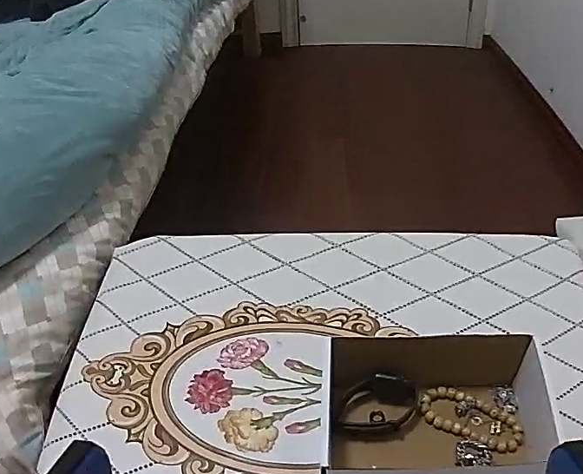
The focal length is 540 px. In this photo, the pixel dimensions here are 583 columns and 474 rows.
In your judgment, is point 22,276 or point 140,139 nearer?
point 22,276

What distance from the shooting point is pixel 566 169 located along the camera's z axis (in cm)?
153.4

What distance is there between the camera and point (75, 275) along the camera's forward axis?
2.026 ft

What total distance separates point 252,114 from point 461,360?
1.56 metres

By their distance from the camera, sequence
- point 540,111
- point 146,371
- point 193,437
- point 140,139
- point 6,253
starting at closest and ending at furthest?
point 193,437
point 146,371
point 6,253
point 140,139
point 540,111

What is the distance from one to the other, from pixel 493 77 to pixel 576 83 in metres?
0.64

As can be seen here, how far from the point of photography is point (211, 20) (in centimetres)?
136.3

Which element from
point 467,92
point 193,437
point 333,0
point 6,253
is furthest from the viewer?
point 333,0

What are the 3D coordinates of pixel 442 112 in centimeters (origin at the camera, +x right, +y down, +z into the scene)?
(53.8, -45.7, 183.4)

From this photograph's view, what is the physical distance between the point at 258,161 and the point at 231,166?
0.281 ft

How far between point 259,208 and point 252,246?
0.80m

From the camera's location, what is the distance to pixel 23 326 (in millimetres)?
533

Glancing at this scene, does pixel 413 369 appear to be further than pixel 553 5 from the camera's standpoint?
No

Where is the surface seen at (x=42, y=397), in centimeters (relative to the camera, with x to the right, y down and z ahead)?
(-27.4, 16.7, 51.7)

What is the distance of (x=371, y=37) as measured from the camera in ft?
7.79

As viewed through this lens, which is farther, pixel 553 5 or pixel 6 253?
pixel 553 5

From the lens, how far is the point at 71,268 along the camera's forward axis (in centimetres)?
61.9

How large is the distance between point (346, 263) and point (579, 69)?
1307mm

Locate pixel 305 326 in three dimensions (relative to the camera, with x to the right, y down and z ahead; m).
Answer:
(0.014, 0.090, 0.532)

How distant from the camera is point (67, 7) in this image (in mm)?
1356

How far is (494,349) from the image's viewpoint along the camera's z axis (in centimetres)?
42.5

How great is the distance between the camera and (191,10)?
48.93 inches

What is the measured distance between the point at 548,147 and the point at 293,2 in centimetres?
130.7
